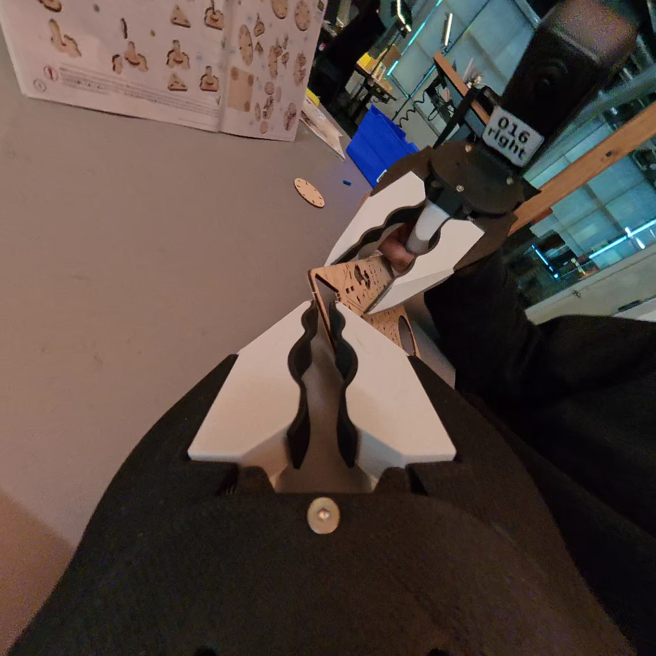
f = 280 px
Check whether the spot at pixel 452,148 lies at a greater depth than the spot at pixel 269,62.
no
What's the front-to-back distance from the spot at pixel 611,599 to the spot at pixel 597,384, relative to the camera? Use m.
0.110 m
Which of the spot at pixel 630,501 and the spot at pixel 349,85 is at the greater distance from the camera?
the spot at pixel 349,85
Camera distance of the spot at pixel 357,7? Use m.
3.436 m
What distance is there between the spot at pixel 269,62 and the spot at pixel 357,7? Use m.
4.828 m
